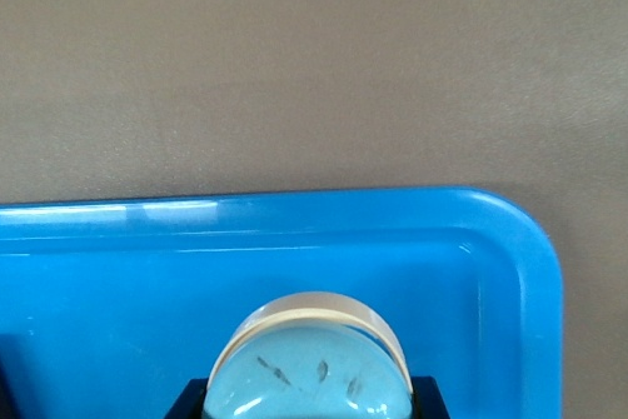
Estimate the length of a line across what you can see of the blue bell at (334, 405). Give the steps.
True size ≈ 5.4 cm
Edges: (204, 405), (412, 405)
Size in the image = 412 − 204 = 208 px
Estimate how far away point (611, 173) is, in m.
0.187
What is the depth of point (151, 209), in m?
0.175
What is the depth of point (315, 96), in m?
0.197
